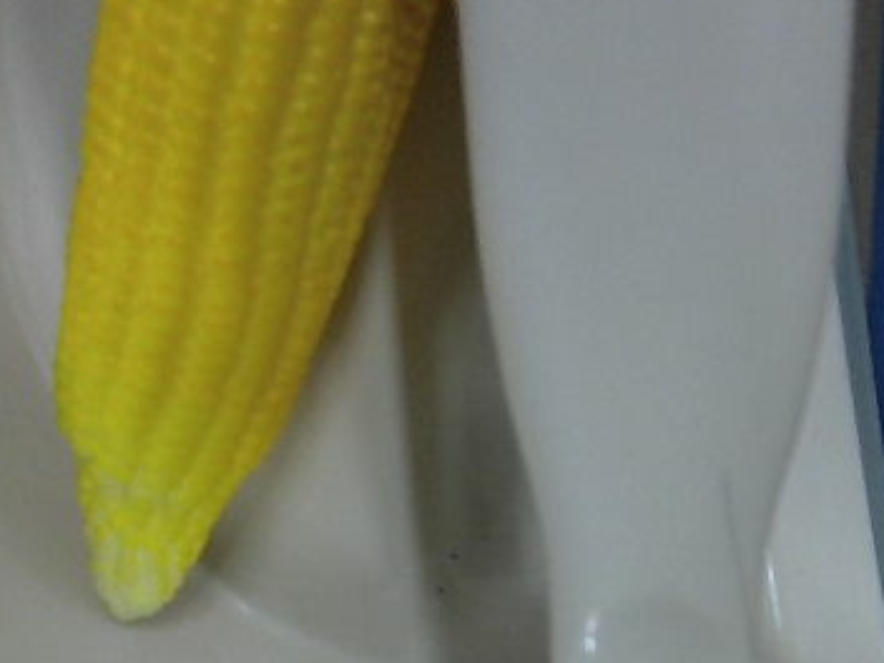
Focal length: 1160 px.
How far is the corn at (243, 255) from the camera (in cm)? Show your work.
Real size ≈ 4.2 cm
Opposite edges: (71, 230), (345, 271)
Apparent size = √((345 - 71)² + (271 - 230)²) = 277 px
Distance from the camera = focal length × real size / apparent size = 1160 × 4.2 / 277 = 17.6 cm
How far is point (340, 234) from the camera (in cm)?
18.4
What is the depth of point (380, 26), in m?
0.167
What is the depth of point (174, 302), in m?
0.179
